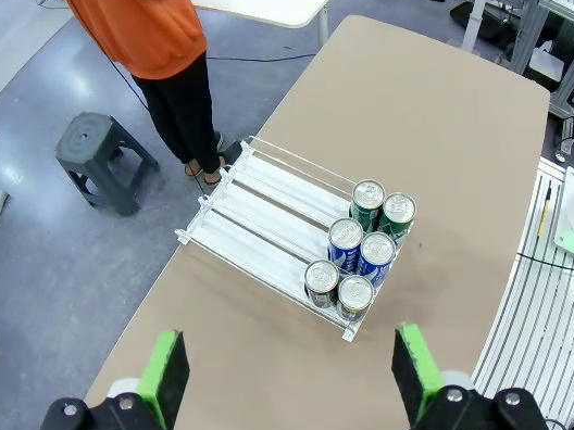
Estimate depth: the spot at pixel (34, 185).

approx. 6.5 feet

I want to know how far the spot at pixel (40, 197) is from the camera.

approx. 6.4 feet

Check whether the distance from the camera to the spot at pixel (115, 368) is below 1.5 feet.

no

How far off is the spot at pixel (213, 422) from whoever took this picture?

approx. 2.0 feet

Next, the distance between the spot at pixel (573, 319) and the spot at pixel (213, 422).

approx. 2.7 feet

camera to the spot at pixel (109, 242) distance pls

approx. 5.8 feet

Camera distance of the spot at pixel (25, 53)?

approx. 8.4 feet

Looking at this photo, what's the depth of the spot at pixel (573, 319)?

approx. 2.3 feet

